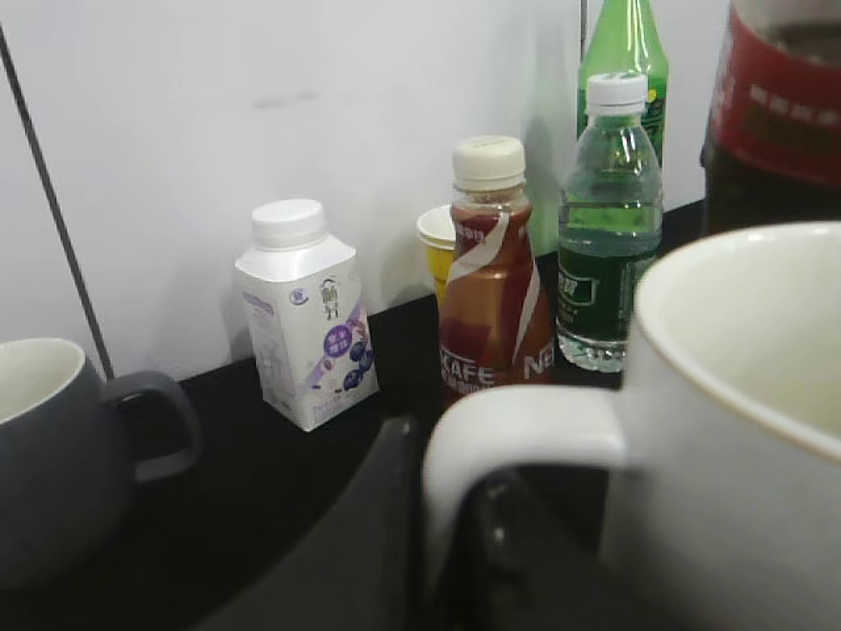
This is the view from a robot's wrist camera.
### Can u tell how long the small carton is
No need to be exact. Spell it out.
Twelve centimetres.

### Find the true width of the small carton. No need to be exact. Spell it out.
Seven centimetres.

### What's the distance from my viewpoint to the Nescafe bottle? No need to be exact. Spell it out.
Twenty-nine centimetres.

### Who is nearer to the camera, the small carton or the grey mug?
The grey mug.

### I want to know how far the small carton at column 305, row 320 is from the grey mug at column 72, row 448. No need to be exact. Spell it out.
Twelve centimetres.

